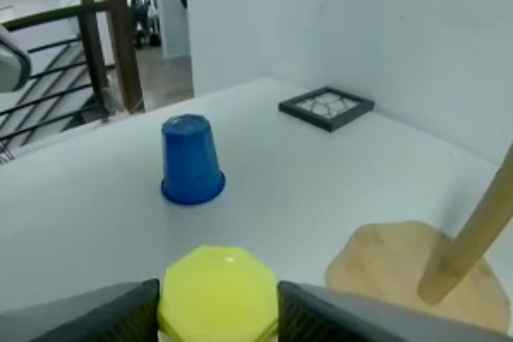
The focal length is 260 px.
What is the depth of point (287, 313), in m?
0.085
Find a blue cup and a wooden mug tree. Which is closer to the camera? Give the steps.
Blue cup: at (193, 176), depth ≈ 26.0 cm
Wooden mug tree: at (405, 263), depth ≈ 18.0 cm
Comparison: 18.0 < 26.0
Closer to the camera: wooden mug tree
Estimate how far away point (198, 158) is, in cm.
25.5
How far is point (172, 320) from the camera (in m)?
0.084
